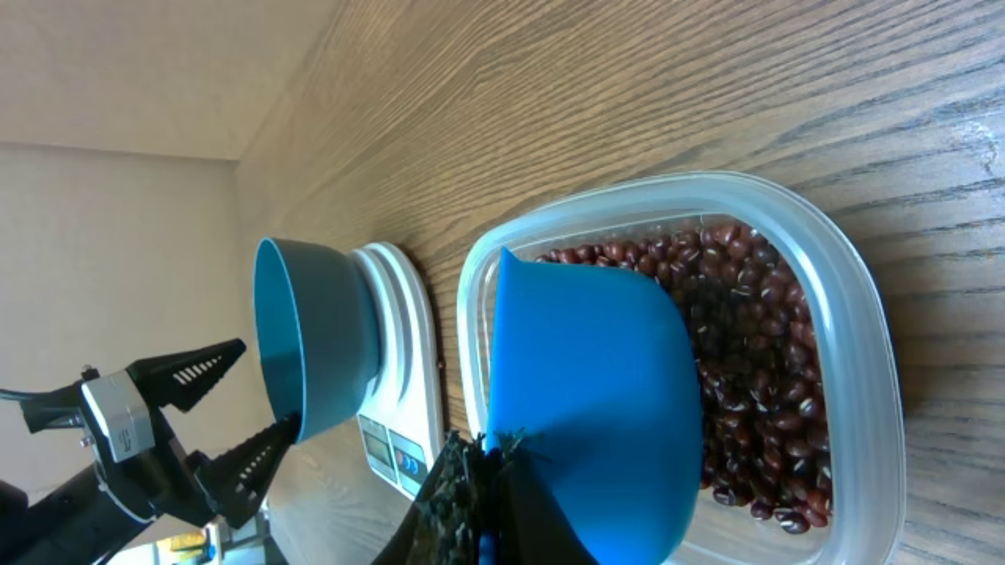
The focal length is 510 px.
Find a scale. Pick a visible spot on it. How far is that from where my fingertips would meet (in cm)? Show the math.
Where the fingertips would meet: at (497, 467), depth ~ 9.5 cm
Scale: at (399, 413), depth ~ 42.3 cm
Ahead = object depth - fingertip depth = 42.3 - 9.5 = 32.8 cm
Right of the fingertips ~ -8.2 cm
Down from the fingertips ~ 7.6 cm
Straight-line distance = sqrt(ahead**2 + right**2 + down**2) = sqrt(32.8**2 + (-8.2)**2 + 7.6**2) = 34.7 cm
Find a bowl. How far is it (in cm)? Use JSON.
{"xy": [644, 209], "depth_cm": 14.8}
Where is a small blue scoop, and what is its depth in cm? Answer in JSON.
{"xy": [594, 379], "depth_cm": 11.5}
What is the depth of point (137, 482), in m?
0.336
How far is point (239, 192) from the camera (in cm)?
107.1
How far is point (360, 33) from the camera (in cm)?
48.6
